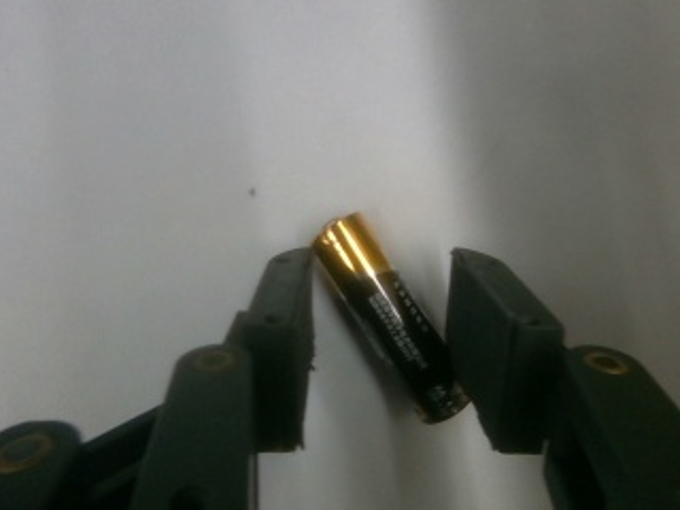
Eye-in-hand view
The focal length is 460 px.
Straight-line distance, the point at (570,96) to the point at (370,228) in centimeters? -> 6.4
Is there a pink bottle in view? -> no
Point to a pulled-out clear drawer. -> pulled-out clear drawer not visible
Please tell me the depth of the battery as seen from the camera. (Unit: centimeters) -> 10.0
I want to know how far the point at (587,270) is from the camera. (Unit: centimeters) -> 11.8
